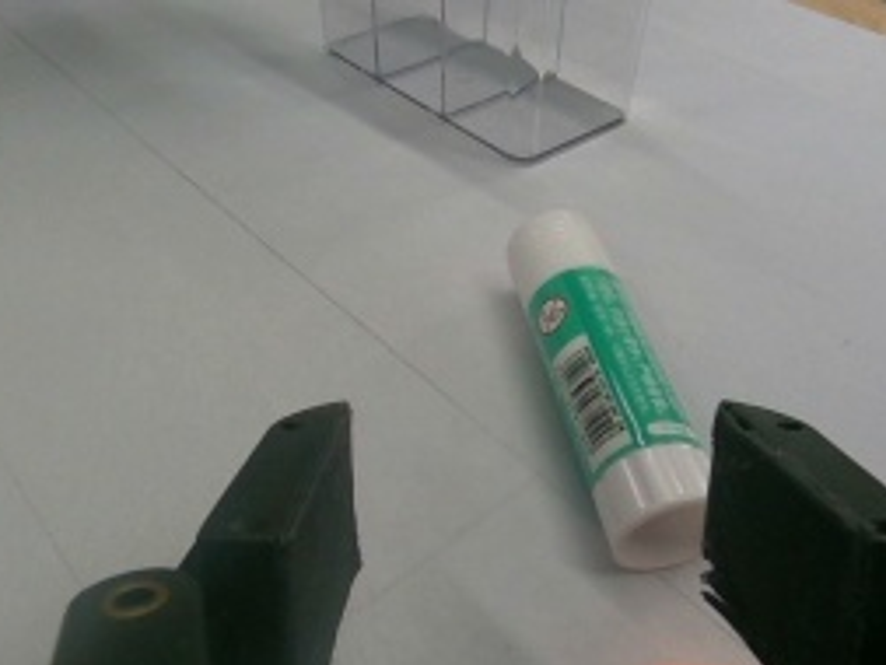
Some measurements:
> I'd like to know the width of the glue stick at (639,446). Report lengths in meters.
0.023 meters.
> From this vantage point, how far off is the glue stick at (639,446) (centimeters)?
15.3 centimeters.
